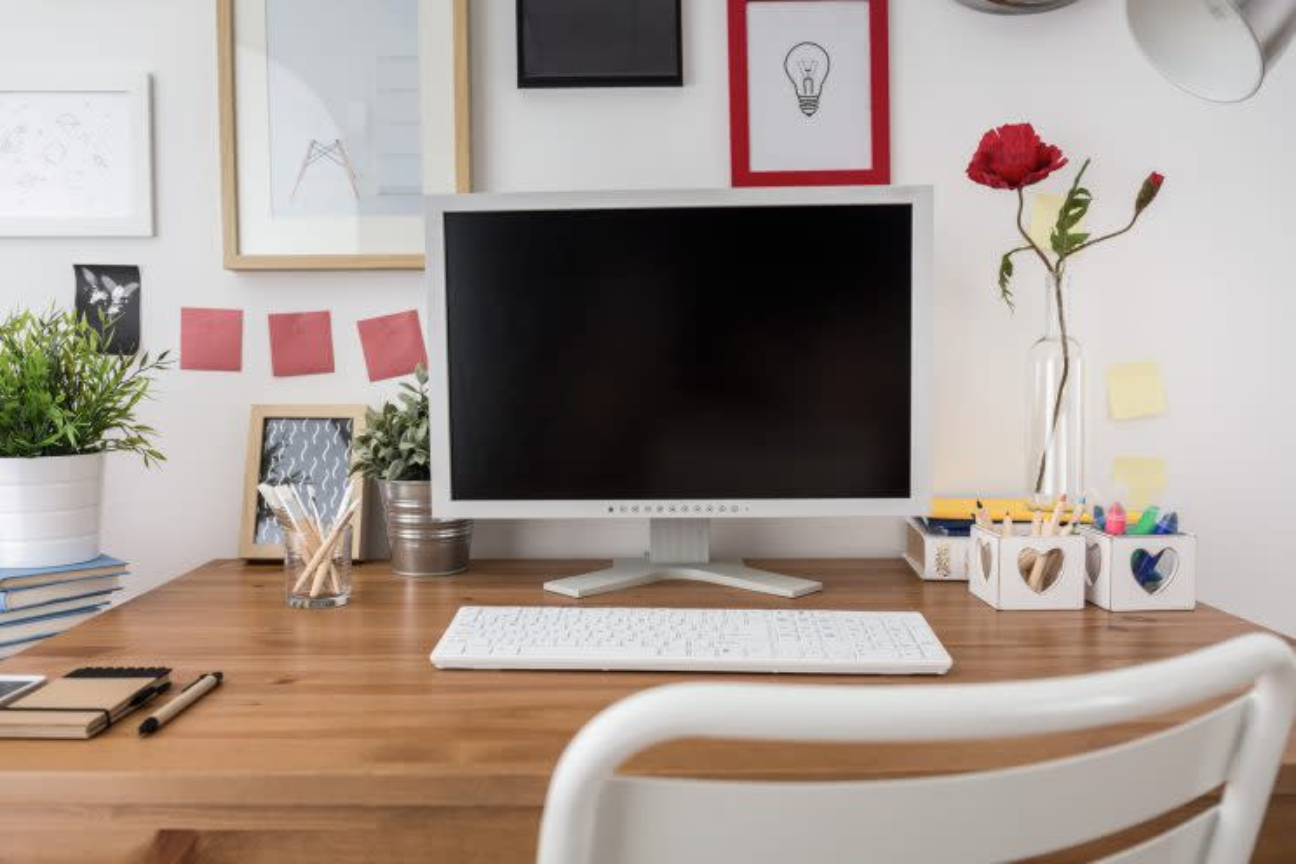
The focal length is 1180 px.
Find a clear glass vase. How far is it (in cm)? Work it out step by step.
Location: (1056, 405)
Endpoints: (1051, 504), (1053, 277)
Apparent span = √((1053 − 1051)² + (504 − 277)²) = 227 px
True span ≈ 25.2 cm
Distance = focal length × true span ÷ apparent span = 1180 × 25.2 ÷ 227 = 131.0 cm
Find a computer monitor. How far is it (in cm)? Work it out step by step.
Location: (681, 364)
Endpoints: (431, 368), (929, 357)
Apparent span = √((929 − 431)² + (368 − 357)²) = 498 px
True span ≈ 50.6 cm
Distance = focal length × true span ÷ apparent span = 1180 × 50.6 ÷ 498 = 119.9 cm
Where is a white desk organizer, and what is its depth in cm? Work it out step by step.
Location: (1122, 577)
Endpoints: (1086, 565), (1195, 577)
Apparent span = √((1195 − 1086)² + (577 − 565)²) = 110 px
True span ≈ 10.6 cm
Distance = focal length × true span ÷ apparent span = 1180 × 10.6 ÷ 110 = 113.7 cm
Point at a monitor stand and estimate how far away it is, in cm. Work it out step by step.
Location: (681, 561)
Endpoints: (546, 582), (821, 586)
Apparent span = √((821 − 546)² + (586 − 582)²) = 275 px
True span ≈ 29.4 cm
Distance = focal length × true span ÷ apparent span = 1180 × 29.4 ÷ 275 = 126.2 cm
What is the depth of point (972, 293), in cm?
134.9
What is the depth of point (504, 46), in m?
1.343
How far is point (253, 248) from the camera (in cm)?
134.5
